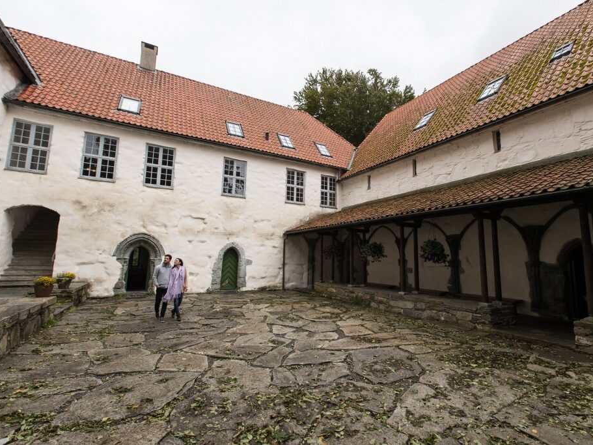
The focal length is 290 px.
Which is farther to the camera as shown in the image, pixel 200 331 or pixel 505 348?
pixel 200 331

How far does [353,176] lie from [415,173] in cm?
389

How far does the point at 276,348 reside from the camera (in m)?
5.15

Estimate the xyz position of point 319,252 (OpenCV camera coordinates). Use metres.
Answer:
(1.26, 1.61, 15.71)

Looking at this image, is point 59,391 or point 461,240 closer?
point 59,391

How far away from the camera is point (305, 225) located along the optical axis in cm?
1426

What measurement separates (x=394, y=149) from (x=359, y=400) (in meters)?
11.6

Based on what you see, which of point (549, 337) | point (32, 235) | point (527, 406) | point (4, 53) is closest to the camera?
point (527, 406)

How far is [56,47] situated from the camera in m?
13.8

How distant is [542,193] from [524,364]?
3086 mm

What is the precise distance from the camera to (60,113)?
1064cm

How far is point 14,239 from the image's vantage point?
11135 millimetres

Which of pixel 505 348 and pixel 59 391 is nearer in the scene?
pixel 59 391

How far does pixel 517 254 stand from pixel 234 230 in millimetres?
10538

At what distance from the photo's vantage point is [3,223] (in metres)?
9.79

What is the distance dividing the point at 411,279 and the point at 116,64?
666 inches

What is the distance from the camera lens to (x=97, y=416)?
2976mm

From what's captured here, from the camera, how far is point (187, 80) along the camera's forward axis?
16.4 metres

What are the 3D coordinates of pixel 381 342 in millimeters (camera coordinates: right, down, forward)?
(1629, 2290, 5522)

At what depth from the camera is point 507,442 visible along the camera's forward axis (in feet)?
8.16

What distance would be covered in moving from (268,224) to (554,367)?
11.4m

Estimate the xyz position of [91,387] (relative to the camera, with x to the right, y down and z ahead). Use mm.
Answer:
(-2440, 1975, 3608)

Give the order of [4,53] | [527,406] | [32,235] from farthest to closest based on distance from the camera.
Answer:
[32,235] → [4,53] → [527,406]
